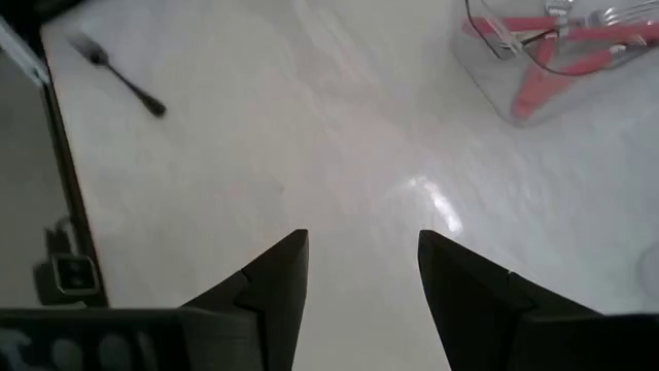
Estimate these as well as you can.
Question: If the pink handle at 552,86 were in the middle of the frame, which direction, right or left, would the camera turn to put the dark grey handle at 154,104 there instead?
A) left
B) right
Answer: A

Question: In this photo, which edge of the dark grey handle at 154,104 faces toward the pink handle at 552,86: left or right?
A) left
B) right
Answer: B

